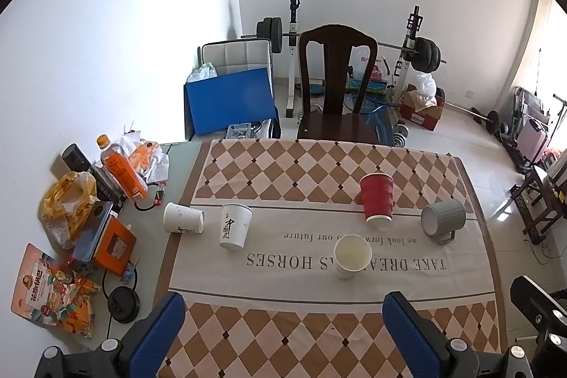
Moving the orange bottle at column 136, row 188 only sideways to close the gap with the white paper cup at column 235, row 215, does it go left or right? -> right
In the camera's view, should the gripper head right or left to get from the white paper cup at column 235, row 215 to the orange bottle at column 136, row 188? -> left
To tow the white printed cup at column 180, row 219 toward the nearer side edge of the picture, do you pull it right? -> no
